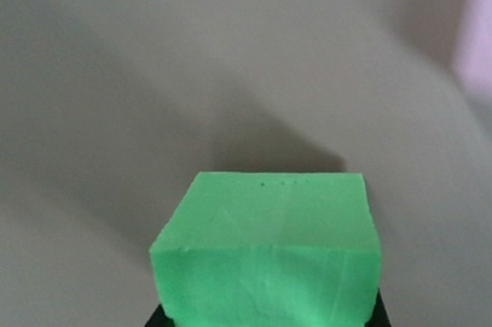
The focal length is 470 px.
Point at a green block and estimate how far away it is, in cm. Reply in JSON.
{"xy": [266, 260], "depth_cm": 12.3}
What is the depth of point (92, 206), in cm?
19.2
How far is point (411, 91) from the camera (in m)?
0.18
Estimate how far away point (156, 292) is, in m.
0.20
